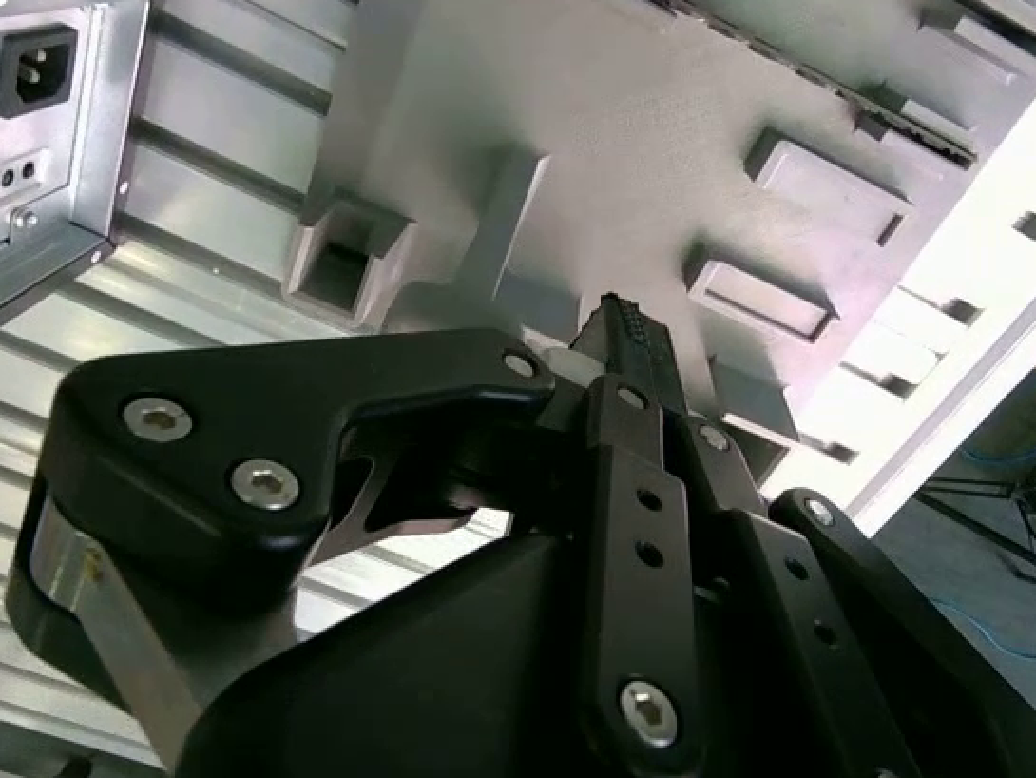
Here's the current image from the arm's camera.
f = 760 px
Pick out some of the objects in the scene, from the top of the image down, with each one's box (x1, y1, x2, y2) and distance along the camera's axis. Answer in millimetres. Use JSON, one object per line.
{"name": "gray metal panel", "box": [141, 42, 321, 192], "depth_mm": 270}
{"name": "gray metal panel", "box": [125, 145, 295, 280], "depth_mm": 291}
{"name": "gray metal panel", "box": [6, 295, 181, 361], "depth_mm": 319}

